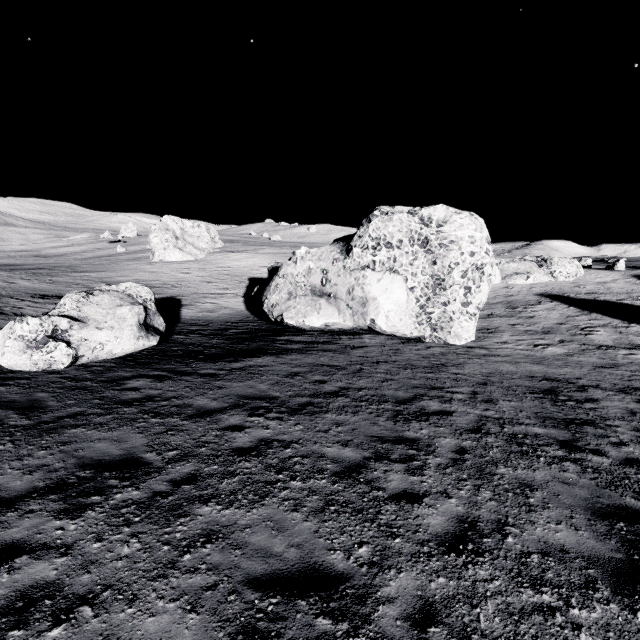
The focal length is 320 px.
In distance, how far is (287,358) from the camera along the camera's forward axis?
1393 centimetres

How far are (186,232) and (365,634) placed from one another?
217 ft

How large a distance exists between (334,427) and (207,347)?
946cm

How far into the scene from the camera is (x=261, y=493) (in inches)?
216

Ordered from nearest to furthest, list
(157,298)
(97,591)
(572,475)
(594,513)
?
1. (97,591)
2. (594,513)
3. (572,475)
4. (157,298)

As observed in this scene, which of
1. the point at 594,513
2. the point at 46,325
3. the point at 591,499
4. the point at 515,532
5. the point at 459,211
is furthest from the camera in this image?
the point at 459,211

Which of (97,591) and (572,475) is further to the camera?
(572,475)

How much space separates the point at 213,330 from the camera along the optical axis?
20.3 meters

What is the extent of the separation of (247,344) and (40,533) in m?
12.1

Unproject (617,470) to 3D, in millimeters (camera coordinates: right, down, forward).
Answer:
(6468, 3272, 6957)

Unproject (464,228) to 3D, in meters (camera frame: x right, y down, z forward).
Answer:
(7.08, -4.48, 15.67)

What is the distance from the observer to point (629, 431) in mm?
8773

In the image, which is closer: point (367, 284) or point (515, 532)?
point (515, 532)

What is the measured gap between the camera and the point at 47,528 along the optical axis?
14.6 ft

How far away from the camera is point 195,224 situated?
6519 centimetres

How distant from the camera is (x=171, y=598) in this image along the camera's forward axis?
12.0 ft

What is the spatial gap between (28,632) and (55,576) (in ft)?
2.04

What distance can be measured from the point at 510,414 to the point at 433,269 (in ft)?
28.2

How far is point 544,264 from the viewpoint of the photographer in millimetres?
35281

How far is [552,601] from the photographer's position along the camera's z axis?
399cm

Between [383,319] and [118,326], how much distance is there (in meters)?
11.7

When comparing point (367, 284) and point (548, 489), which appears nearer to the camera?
point (548, 489)

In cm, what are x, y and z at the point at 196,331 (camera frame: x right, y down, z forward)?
(-757, 70, 1961)
